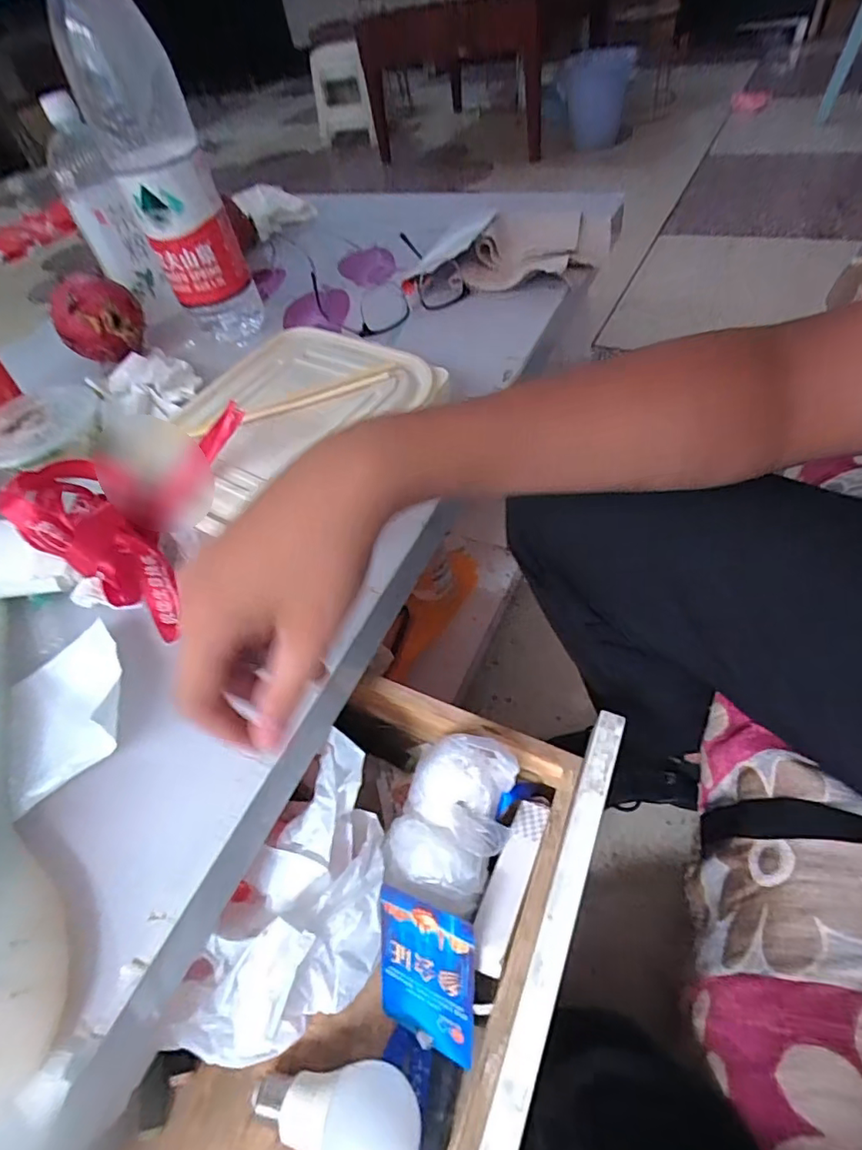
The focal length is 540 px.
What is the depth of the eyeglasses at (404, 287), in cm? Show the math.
Opposite edges: (317, 325), (456, 273)
True size: about 17.2 cm
Size in pixels = sqrt((456 - 317)^2 + (325 - 273)^2) = 148 px
Depth = focal length * true size / size in pixels = 540 * 17.2 / 148 = 62.8 cm
